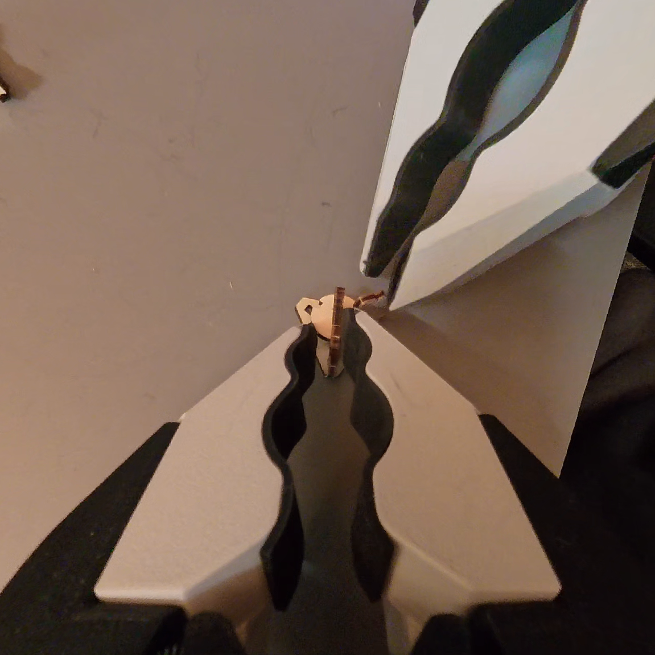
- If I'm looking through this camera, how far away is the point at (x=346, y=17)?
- Approximately 22.2 centimeters.
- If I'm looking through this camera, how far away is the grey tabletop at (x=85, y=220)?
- Approximately 15.6 centimeters.
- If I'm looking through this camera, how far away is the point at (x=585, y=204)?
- Approximately 10.6 centimeters.
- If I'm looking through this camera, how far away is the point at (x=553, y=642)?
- Approximately 5.3 centimeters.
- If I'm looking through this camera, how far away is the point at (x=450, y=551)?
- Approximately 6.6 centimeters.
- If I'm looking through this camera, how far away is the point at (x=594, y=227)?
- Approximately 21.7 centimeters.
